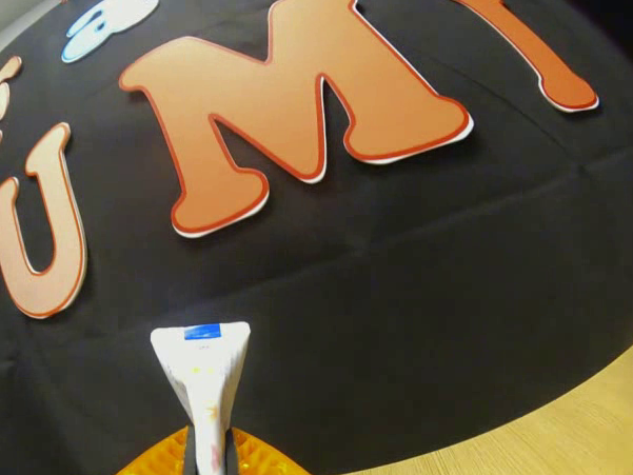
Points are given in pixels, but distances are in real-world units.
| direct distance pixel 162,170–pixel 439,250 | 12.6 inches. |
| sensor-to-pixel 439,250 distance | 12.7 inches. |
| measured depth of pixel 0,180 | 16.4 inches. |
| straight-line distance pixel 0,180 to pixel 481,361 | 32.1 inches. |
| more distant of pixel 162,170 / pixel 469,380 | Pixel 162,170. |
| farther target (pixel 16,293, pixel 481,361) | Pixel 16,293. |
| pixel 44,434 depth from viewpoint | 13.7 inches. |
